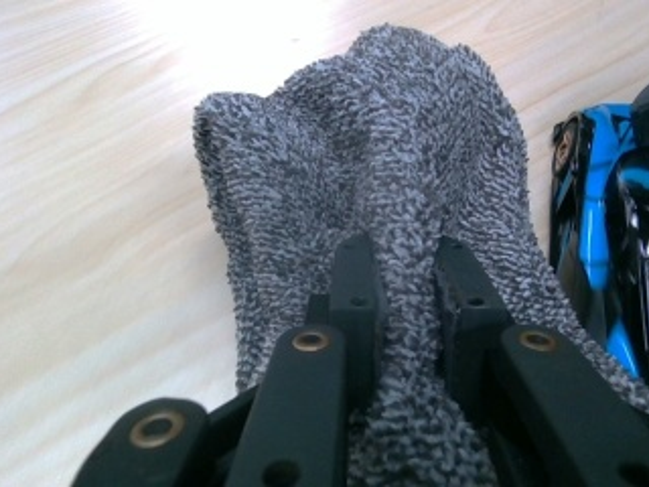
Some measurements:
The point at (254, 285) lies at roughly 12.3 centimetres from the camera.
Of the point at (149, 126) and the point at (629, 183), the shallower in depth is the point at (629, 183).
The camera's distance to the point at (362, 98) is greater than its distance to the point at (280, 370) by 5.2 centimetres.
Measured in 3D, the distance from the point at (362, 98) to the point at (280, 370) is 7.9 centimetres.
